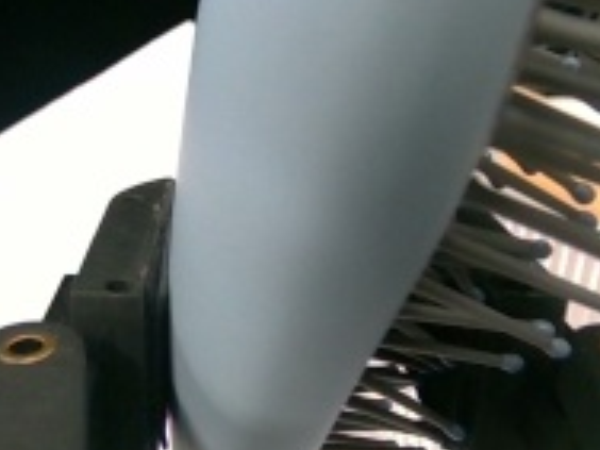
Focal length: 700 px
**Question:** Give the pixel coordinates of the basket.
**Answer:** can't see any basket

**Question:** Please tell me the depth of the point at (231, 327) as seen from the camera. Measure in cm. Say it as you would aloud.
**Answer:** seven centimetres

